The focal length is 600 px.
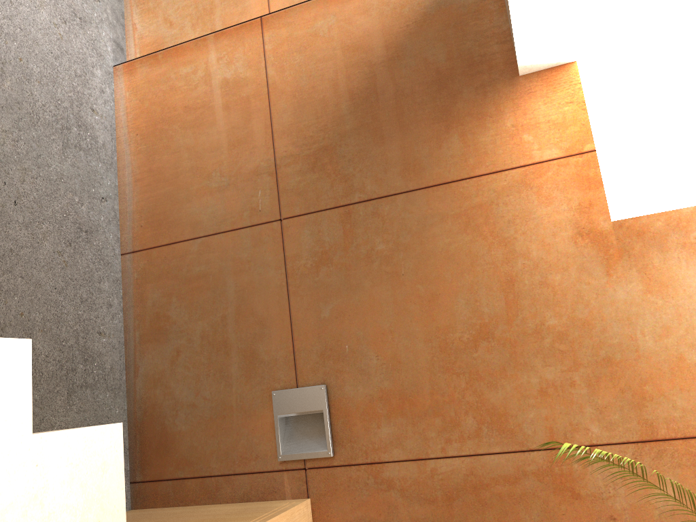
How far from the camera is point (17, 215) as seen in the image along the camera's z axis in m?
2.19

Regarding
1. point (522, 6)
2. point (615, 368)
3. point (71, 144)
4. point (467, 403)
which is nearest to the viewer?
point (522, 6)

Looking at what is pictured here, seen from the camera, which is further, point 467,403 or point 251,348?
point 251,348

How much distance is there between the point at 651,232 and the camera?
1.99 metres

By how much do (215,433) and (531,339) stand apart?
1.27 m

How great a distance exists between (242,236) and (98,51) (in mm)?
1171

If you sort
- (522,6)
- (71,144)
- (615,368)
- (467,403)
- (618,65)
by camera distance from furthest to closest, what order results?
(71,144), (618,65), (467,403), (615,368), (522,6)

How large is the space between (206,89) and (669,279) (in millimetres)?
1996

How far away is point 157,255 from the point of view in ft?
8.61

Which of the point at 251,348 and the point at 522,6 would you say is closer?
the point at 522,6

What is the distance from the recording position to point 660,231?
1977 mm

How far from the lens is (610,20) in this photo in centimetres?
192

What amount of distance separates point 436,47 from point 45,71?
5.19 ft

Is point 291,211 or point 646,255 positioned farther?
point 291,211

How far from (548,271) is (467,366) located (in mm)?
433

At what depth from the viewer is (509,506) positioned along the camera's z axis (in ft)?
6.54

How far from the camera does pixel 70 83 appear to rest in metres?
2.58

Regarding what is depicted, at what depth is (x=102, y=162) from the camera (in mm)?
2689

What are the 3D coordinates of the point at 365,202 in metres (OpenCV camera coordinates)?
(0.07, -0.23, 2.34)

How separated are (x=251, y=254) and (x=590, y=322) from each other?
51.5 inches

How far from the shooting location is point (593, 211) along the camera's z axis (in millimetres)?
2057

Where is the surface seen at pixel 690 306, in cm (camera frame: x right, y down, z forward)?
(109, 15, 191)

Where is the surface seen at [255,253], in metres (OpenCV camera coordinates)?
(-0.38, -0.03, 2.46)
